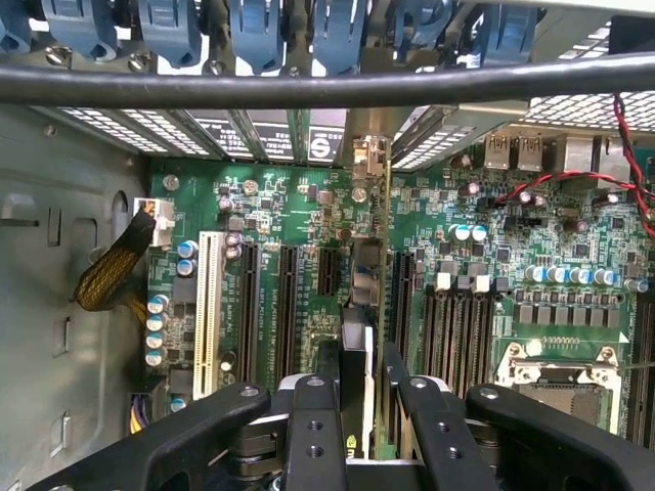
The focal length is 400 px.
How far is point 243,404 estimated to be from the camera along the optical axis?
98 millimetres

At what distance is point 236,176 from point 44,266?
0.330ft

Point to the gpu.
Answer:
[360,292]

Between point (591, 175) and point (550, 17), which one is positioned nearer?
point (550, 17)

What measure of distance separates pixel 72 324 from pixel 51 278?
24mm

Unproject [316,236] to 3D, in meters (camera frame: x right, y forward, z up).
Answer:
(-0.005, 0.217, 0.007)

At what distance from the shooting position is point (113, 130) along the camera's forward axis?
0.152 metres

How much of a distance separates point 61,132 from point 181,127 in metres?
0.043

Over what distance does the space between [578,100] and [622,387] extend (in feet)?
0.578

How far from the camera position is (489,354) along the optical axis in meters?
0.221

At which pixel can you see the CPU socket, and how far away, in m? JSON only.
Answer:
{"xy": [557, 370], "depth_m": 0.226}

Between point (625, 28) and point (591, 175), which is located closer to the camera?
point (625, 28)

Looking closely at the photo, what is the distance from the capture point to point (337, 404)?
10.0cm

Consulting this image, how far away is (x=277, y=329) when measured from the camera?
0.216 m

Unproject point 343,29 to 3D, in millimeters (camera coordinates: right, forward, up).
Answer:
(4, 93, 51)

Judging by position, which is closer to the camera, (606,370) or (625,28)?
(625,28)

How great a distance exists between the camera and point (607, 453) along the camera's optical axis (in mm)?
77

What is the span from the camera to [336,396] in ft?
0.344

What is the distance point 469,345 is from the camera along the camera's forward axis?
22.1 cm
